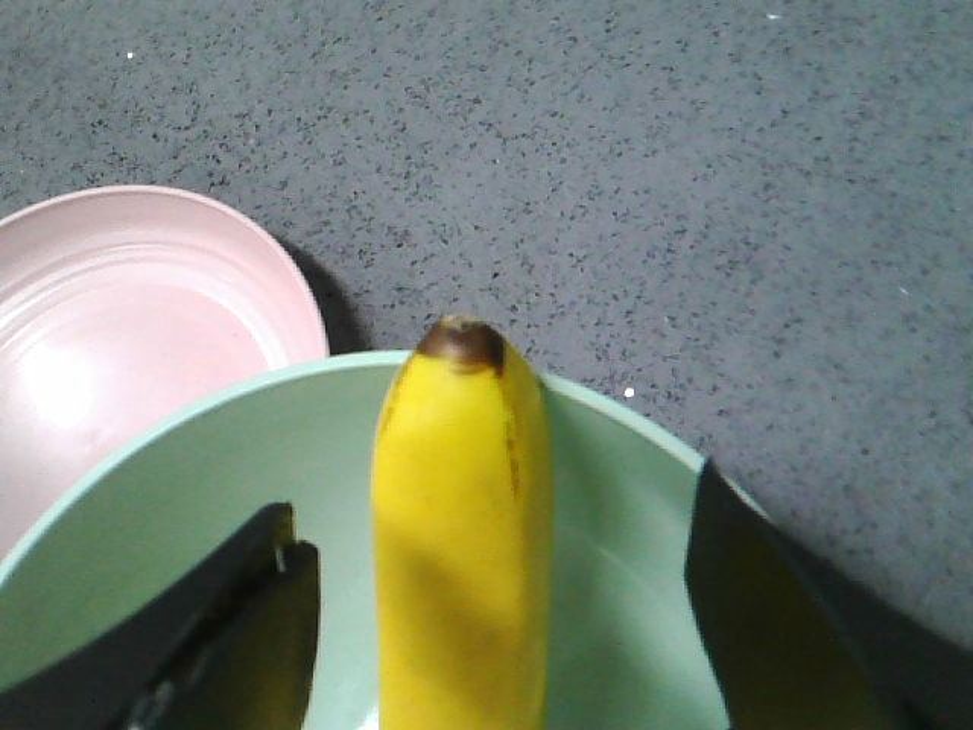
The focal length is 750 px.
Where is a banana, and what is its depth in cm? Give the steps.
Location: (461, 464)
Opposite edges: (373, 522), (551, 522)
Size in pixels = 551 - 373 = 178 px
Actual size ≈ 3.6 cm
Depth = focal length · actual size / size in pixels = 750 · 3.6 / 178 = 15.2 cm
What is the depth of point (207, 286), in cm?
29.4
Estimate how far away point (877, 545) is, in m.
0.227
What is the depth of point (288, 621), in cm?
10.2
